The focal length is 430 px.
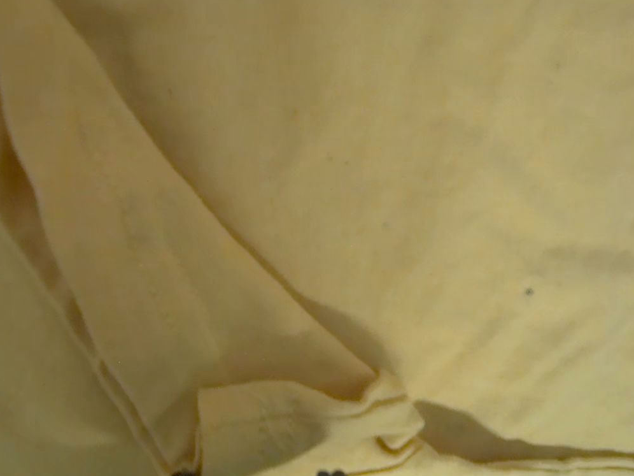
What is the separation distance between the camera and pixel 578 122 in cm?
13.5

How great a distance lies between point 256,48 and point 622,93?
4.37 inches

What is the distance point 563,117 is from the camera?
0.132 m

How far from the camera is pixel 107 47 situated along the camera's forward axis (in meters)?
0.081

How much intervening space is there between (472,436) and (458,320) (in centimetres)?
4.2

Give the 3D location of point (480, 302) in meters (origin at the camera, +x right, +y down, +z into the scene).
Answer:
(0.046, 0.018, 0.132)

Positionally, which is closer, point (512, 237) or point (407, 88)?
point (407, 88)

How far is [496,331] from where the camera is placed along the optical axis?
137mm

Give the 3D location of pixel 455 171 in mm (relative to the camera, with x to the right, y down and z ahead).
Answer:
(36, -16, 121)

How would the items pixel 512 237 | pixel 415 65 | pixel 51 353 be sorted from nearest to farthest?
1. pixel 51 353
2. pixel 415 65
3. pixel 512 237

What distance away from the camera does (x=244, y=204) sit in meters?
0.100

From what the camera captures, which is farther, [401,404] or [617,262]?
[617,262]

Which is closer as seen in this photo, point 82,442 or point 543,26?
point 82,442

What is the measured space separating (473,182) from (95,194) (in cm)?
9.7

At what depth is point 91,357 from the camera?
9.2cm

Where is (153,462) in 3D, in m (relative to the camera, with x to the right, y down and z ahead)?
(-0.042, 0.054, 0.103)

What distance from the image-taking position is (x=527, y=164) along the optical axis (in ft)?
0.427

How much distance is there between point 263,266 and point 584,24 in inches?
4.18

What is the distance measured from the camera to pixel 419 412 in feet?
0.439

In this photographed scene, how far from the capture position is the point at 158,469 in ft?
0.339

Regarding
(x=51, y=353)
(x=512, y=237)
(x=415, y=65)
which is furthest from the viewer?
(x=512, y=237)
